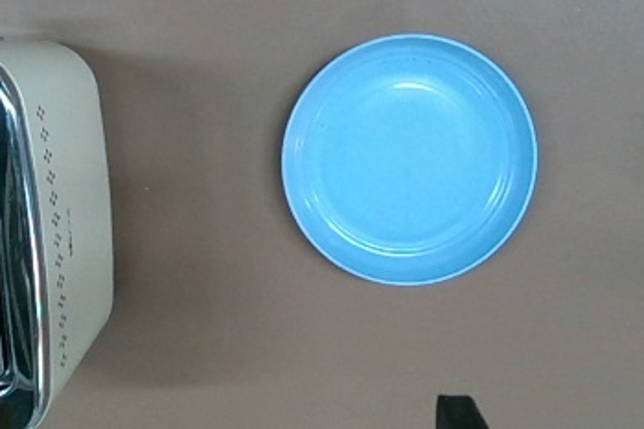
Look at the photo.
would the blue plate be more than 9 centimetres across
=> Yes.
